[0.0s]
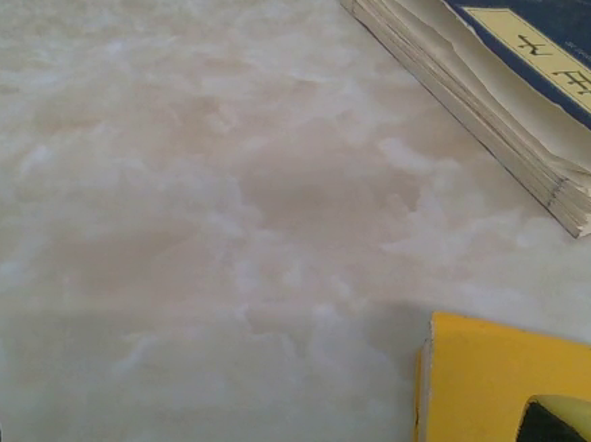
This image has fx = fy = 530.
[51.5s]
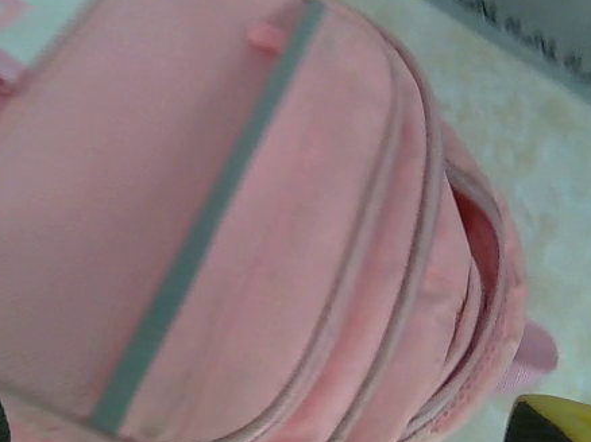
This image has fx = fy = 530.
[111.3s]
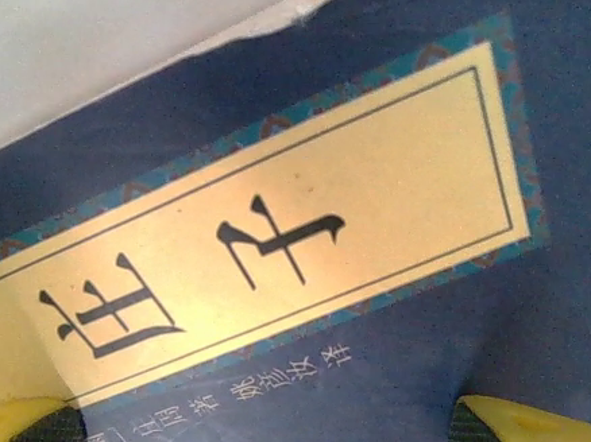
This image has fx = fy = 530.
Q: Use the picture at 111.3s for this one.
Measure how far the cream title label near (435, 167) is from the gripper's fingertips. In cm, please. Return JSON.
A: {"answer_cm": 5.3}
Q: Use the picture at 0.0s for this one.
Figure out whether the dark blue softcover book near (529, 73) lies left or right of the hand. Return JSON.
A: {"answer": "right"}
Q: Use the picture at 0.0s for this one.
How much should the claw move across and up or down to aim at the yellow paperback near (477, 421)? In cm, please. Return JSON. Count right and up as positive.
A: {"right_cm": 5.7, "up_cm": -3.2}
